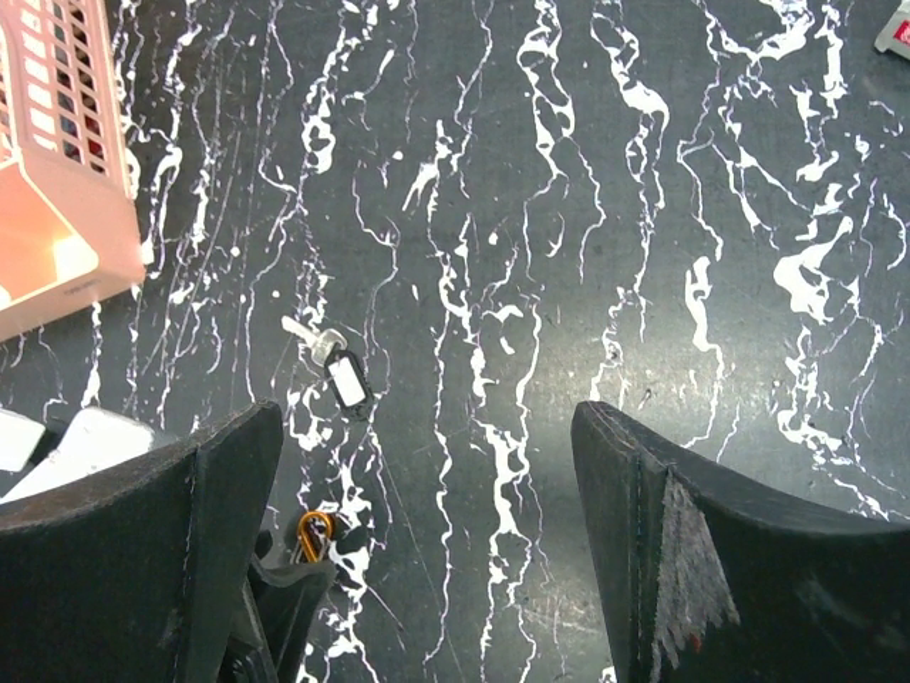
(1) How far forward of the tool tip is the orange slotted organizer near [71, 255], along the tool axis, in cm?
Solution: around 26.0 centimetres
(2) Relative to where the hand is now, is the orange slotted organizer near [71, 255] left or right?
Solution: left
